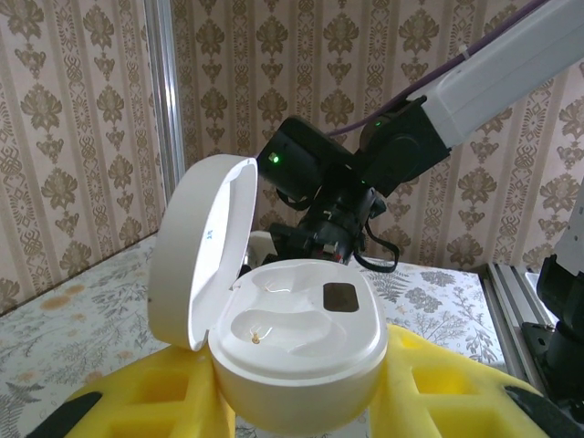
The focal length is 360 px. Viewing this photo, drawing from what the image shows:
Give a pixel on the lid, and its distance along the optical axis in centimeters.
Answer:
(196,246), 6.5 centimeters

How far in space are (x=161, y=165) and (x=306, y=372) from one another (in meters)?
0.876

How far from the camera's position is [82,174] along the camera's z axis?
0.655 meters

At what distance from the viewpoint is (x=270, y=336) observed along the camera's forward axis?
0.244 feet

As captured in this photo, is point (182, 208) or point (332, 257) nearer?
point (182, 208)

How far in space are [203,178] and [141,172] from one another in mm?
806

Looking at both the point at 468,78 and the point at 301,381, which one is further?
the point at 468,78

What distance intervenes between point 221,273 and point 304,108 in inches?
27.13

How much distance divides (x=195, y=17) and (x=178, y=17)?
43 millimetres

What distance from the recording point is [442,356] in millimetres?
71

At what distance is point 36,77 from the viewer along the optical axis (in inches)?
21.81

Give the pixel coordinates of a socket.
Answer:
(265,327)

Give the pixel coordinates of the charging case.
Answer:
(301, 342)

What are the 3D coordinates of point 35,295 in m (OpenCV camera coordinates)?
(-0.439, 0.128, 0.594)

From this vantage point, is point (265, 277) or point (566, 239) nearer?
point (265, 277)

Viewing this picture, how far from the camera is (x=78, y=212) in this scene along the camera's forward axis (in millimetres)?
656

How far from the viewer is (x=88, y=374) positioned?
0.425 m

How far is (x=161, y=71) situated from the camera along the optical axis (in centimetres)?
78.4

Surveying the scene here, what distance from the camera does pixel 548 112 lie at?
60.9cm

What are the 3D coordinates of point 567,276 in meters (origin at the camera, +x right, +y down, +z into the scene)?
(0.292, 0.062, 0.378)
